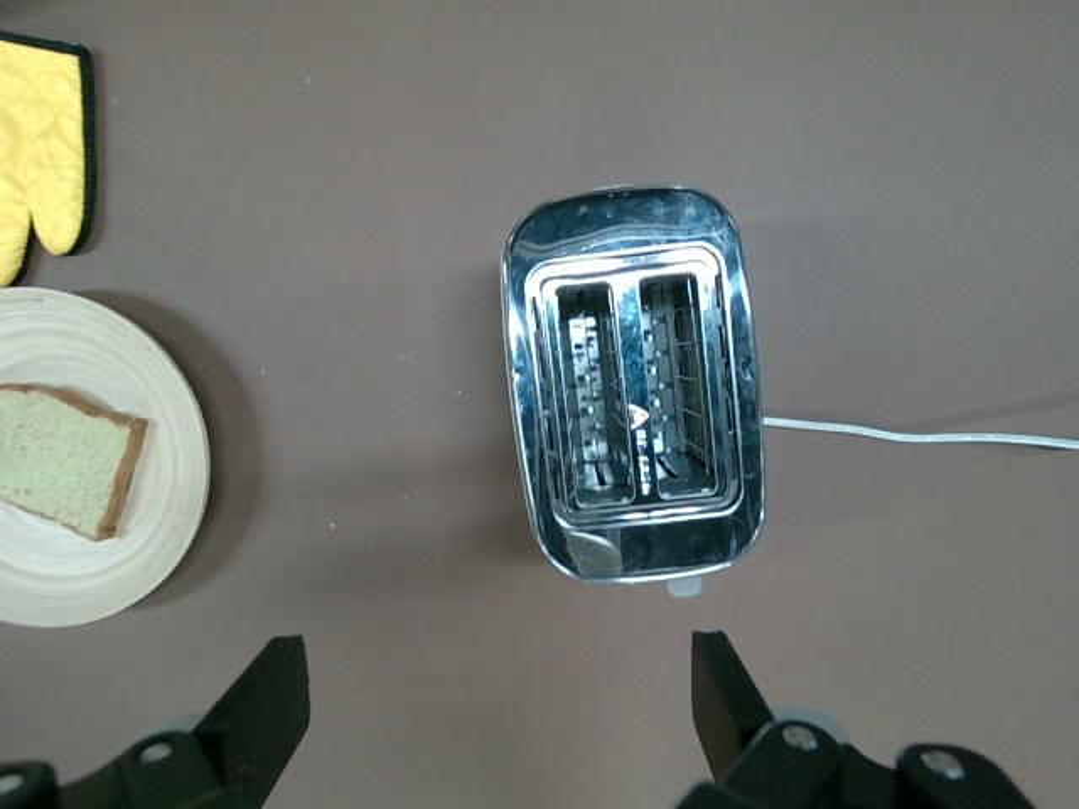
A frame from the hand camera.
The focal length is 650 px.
(1) Going by the photo, to move the plate @ column 61, row 580 to where the toaster is, would you go right or left?
Solution: Right
(2) What is the depth of the toaster relative to the plate @ column 61, row 580, as seen from the camera: farther or closer?
Solution: Closer
(3) Compared with the plate @ column 61, row 580, is the toaster down or up in the picture?
Solution: Up
